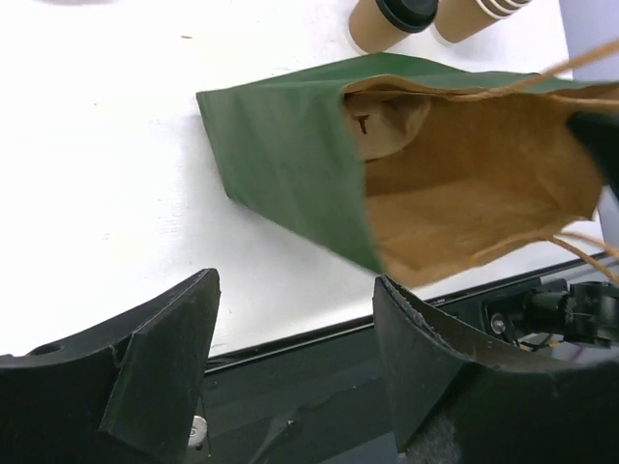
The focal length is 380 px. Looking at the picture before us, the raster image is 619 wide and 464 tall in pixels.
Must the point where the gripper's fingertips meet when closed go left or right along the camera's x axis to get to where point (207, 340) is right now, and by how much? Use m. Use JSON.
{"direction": "left", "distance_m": 0.030}

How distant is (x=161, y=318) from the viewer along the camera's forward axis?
0.09 m

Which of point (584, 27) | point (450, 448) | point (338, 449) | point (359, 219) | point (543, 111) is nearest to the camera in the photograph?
point (450, 448)

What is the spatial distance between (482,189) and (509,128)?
5.4 cm

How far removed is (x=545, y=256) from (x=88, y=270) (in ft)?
2.17

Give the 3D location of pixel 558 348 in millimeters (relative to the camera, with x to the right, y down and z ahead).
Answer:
(420, 188, 630)

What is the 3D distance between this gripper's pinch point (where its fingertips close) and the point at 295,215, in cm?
9.5

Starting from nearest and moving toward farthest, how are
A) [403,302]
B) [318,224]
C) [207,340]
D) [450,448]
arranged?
[450,448]
[403,302]
[207,340]
[318,224]

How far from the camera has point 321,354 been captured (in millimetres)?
447

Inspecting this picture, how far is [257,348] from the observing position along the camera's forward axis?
416mm

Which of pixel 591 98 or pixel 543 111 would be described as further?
pixel 543 111

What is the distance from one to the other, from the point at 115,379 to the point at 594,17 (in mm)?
970

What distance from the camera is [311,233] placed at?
0.751 ft

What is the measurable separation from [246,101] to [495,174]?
0.700 feet

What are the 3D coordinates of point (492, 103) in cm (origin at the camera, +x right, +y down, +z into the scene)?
(14.3, -10.3, 29.2)

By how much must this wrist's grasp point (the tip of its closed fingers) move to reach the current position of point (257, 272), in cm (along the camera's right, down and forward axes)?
(-5.0, 2.3, 27.3)

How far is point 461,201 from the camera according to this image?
31.8cm

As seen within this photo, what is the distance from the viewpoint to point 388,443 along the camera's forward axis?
0.47 m

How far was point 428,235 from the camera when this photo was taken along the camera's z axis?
26.8cm

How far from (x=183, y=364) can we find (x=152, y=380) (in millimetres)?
21

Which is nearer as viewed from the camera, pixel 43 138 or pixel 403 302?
pixel 403 302

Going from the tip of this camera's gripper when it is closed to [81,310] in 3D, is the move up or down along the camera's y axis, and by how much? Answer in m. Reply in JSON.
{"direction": "down", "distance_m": 0.052}

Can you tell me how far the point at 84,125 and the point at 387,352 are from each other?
14.60 inches

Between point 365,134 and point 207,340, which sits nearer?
point 207,340

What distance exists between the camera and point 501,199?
1.016ft

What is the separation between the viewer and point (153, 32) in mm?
397

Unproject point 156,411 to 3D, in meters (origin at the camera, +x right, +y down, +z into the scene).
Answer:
(-0.036, 0.042, 0.091)
